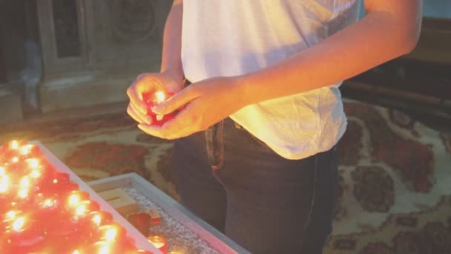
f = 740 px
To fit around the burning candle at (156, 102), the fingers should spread 47 mm.
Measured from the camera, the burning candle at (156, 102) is 1183 mm away.
